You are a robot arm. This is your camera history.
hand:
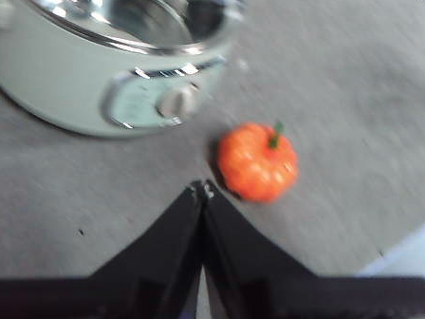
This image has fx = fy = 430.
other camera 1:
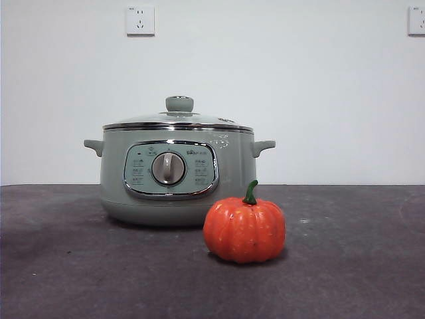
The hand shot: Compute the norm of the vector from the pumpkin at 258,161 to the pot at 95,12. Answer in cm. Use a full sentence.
The direct distance between the pumpkin at 258,161 and the pot at 95,12 works out to 26.5 cm.
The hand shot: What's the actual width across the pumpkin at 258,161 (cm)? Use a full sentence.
To fit around the pumpkin at 258,161, the fingers should spread 8.6 cm.
